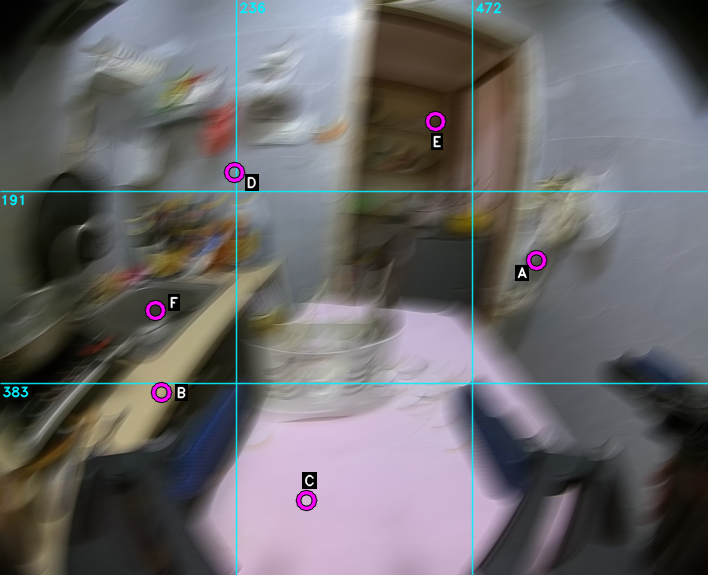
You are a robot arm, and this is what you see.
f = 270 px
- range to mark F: 75 cm.
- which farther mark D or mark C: Mark D.
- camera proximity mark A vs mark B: Mark B.
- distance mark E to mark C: 246 cm.
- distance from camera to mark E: 179 cm.
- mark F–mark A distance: 141 cm.
